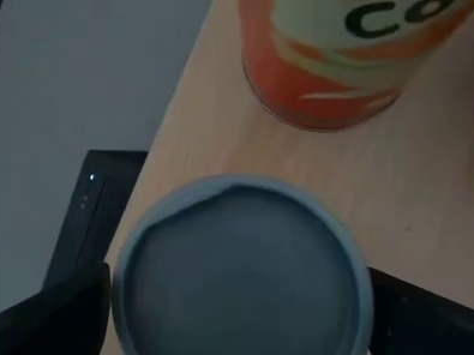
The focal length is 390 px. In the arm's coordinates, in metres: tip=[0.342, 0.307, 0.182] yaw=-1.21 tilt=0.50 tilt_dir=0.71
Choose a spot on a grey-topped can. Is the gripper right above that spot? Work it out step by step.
Grey-topped can: pixel (241, 294)
Going straight down, the gripper lands at: (241, 287)
Gap right in the picture ≈ 0.001 m
Gap up in the picture ≈ -0.001 m
Picture right, in the arm's axes = (cos(yaw), sin(yaw)) = (cos(-1.21), sin(-1.21)) = (0.353, -0.936)
Picture up, in the arm's axes = (-sin(yaw), cos(yaw)) = (0.936, 0.353)
Move = gap right × picture right + gap up × picture up = 0.001 × (0.353, -0.936) + (-0.001) × (0.936, 0.353) = (-0.001, -0.001) m
Target = tip + move = (0.342, 0.307) + (-0.001, -0.001) = (0.341, 0.306) m
Length of the move = √((-0.001)² + (-0.001)²) = 0.001 m
Lined up (within 0.02 m)? 0.001 < 0.02, so yes
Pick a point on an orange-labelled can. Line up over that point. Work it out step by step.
Orange-labelled can: pixel (340, 60)
Going straight down, the gripper lands at: (241, 287)
Gap right in the picture ≈ 0.028 m
Gap up in the picture ≈ 0.060 m
Picture right, in the arm's axes = (cos(yaw), sin(yaw)) = (cos(-1.21), sin(-1.21)) = (0.353, -0.936)
Picture up, in the arm's axes = (-sin(yaw), cos(yaw)) = (0.936, 0.353)
Move = gap right × picture right + gap up × picture up = 0.028 × (0.353, -0.936) + 0.060 × (0.936, 0.353) = (0.066, -0.005) m
Target = tip + move = (0.342, 0.307) + (0.066, -0.005) = (0.408, 0.302) m
Length of the move = √(0.066² + (-0.005)²) = 0.066 m
Lined up before the move (within 0.02 m)? 0.066 ≥ 0.02, so no
